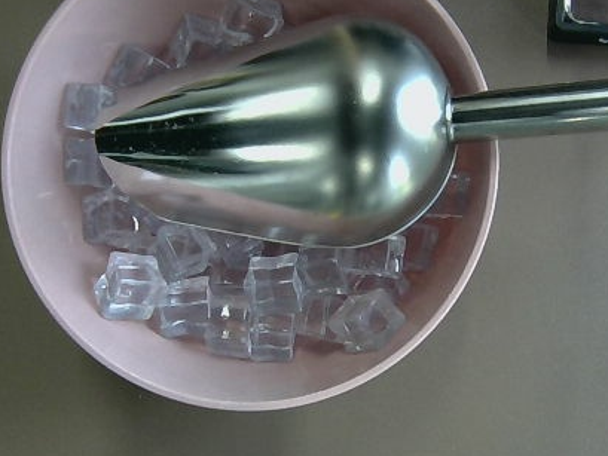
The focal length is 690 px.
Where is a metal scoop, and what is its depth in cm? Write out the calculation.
Pixel: (315, 140)
Edges: (376, 20), (436, 194)
Size in pixels = sqrt((436 - 376)^2 + (194 - 20)^2) = 184 px
Real size ≈ 7.1 cm
Distance = focal length * real size / size in pixels = 690 * 7.1 / 184 = 26.6 cm
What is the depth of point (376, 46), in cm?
26.3
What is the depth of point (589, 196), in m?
0.375
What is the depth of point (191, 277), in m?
0.316
